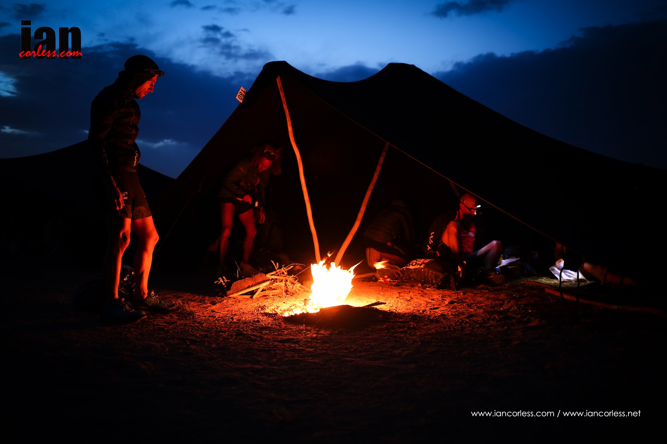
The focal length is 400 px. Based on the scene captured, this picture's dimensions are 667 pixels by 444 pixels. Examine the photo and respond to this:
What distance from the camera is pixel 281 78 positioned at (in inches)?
159

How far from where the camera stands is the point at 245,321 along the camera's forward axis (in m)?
2.90

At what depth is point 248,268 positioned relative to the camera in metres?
4.33

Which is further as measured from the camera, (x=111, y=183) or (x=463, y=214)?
(x=463, y=214)

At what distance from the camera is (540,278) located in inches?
194

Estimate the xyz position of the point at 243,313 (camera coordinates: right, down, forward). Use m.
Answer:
(-0.71, 0.72, 3.11)

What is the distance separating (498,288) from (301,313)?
218 cm

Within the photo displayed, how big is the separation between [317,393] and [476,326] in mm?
1435

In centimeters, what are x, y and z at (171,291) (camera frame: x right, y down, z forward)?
(-158, 68, 388)

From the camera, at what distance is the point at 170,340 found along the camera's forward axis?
94.2 inches

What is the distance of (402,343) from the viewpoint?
2.38 metres

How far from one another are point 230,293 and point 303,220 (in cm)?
235

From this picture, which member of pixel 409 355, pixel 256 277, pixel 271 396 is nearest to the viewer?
pixel 271 396

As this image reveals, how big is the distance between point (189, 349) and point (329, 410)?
1.05 m

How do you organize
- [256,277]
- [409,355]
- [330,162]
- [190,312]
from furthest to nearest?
1. [330,162]
2. [256,277]
3. [190,312]
4. [409,355]

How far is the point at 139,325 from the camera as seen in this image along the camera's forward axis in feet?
8.77

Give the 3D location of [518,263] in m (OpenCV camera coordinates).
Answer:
(2.27, 0.51, 4.88)

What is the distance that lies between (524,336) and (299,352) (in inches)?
54.7

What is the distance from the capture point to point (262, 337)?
2.52 metres

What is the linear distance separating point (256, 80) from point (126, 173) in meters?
1.40

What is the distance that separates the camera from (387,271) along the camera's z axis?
4.73 meters

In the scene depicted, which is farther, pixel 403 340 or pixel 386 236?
pixel 386 236

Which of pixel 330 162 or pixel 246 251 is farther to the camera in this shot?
pixel 330 162
